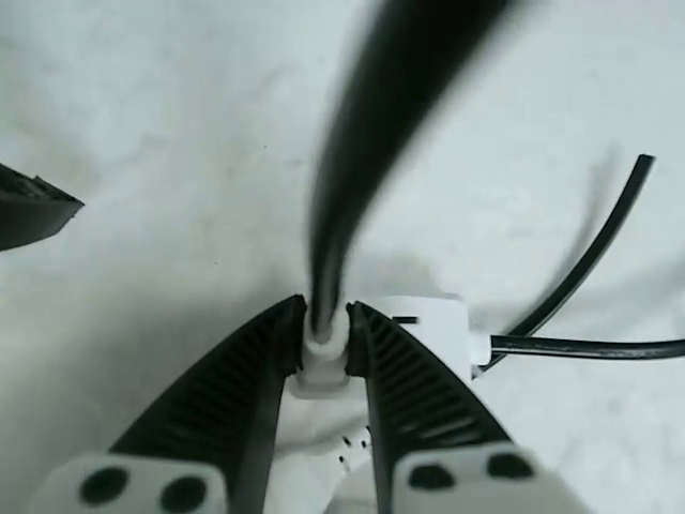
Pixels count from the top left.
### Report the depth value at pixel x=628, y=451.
Roughly 14.9 centimetres.

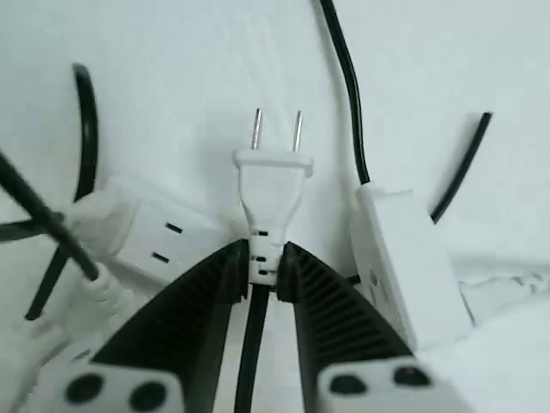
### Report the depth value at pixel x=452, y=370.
Roughly 15.2 centimetres.

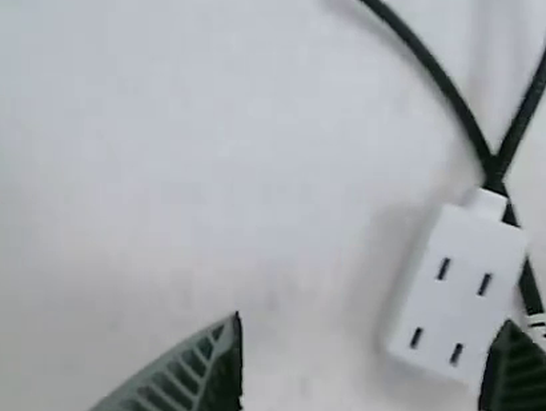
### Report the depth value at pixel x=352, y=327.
Roughly 17.4 centimetres.

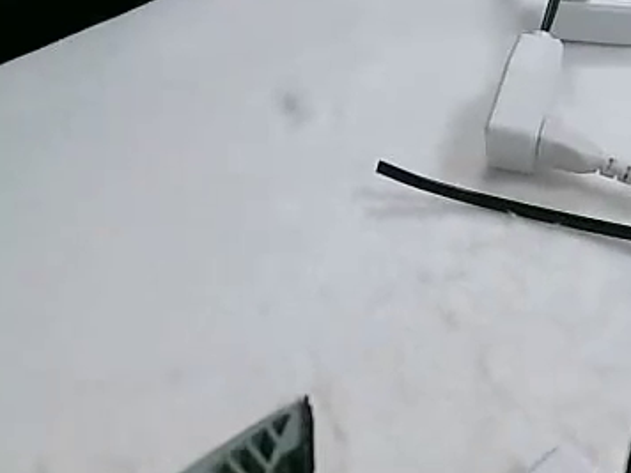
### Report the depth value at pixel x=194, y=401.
Roughly 25.3 centimetres.

